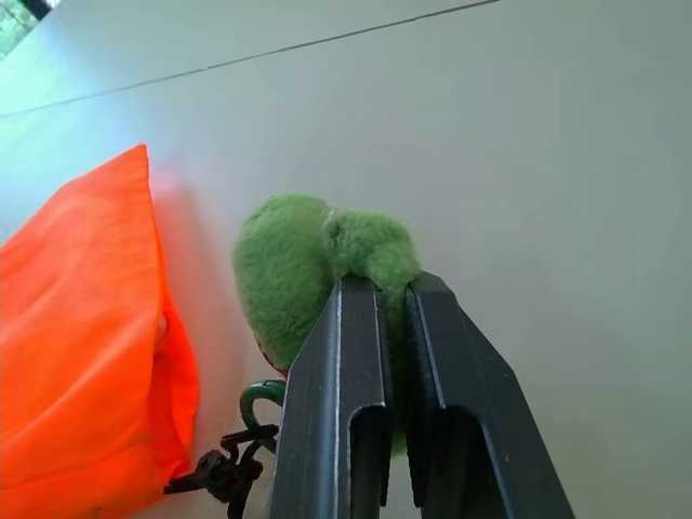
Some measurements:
Query: What's the range from the camera to the spot at pixel [142, 261]? (in m) Round it.
Result: around 0.19 metres
Query: What's the range from the camera to the spot at pixel [72, 348]? (in m) Round it.
Result: around 0.16 metres
Query: What's the range from the camera to the spot at pixel [58, 221]? (in m) Round it.
Result: around 0.24 metres
Query: What's the range from the camera to the spot at pixel [60, 309]? (in m) Round it.
Result: around 0.18 metres
Query: What's the range from the camera to the spot at pixel [97, 254]? (in m) Round it.
Result: around 0.20 metres
Query: What's the range from the camera to the spot at pixel [422, 480]? (in m) Round it.
Result: around 0.07 metres
Query: Report the depth value at the spot at pixel [165, 344]. (in m) Round it.
Result: around 0.17 metres
